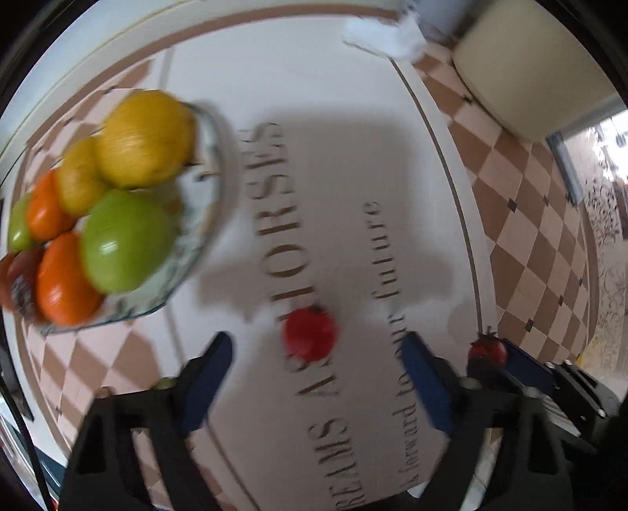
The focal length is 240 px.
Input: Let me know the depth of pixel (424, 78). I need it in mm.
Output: 164 mm.
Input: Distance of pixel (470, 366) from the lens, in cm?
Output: 11.2 cm.
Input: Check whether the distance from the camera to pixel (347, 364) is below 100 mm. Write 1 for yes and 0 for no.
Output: 0
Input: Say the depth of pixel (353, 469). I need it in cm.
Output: 14.4 cm.
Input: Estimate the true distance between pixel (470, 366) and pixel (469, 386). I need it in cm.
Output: 6.1 cm.
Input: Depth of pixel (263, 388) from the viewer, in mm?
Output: 143 mm.
